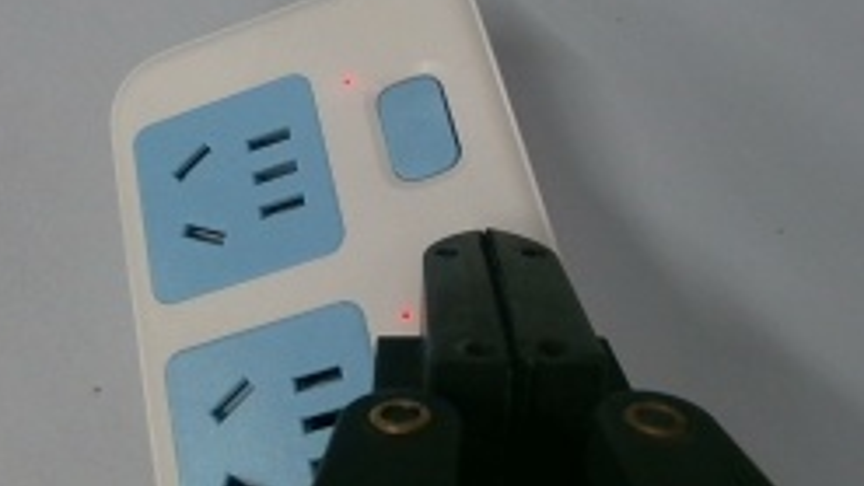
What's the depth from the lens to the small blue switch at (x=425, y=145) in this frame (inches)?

about 5 inches

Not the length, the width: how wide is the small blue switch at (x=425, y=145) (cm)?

about 1 centimetre

